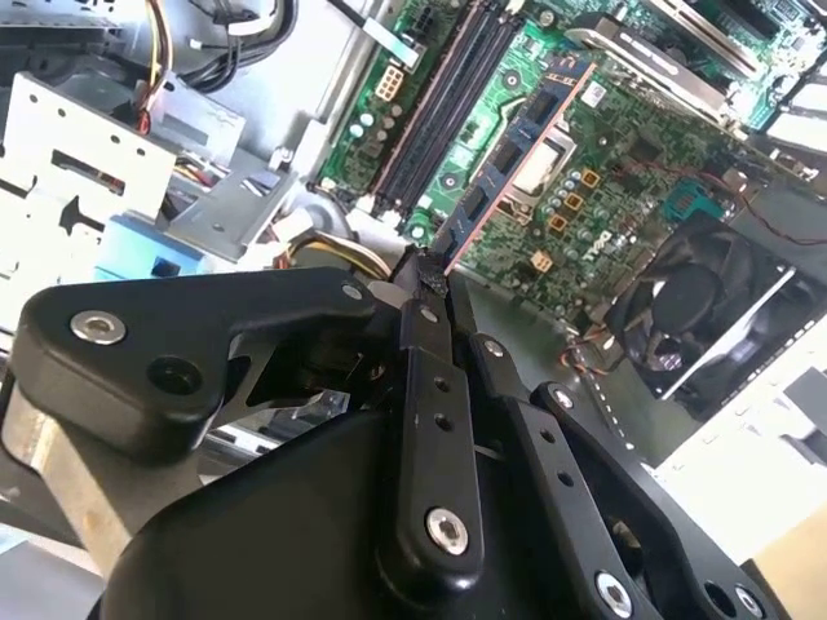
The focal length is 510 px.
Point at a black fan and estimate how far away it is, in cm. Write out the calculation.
Location: (713, 306)
Opposite edges: (648, 385), (761, 250)
Size in the image = sqrt((761 - 648)**2 + (385 - 250)**2) = 176 px
Actual size ~ 9.1 cm
Depth = focal length * actual size / size in the image = 510 * 9.1 / 176 = 26.4 cm
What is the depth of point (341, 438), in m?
0.079
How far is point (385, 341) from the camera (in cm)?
11.3
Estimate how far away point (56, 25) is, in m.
0.256
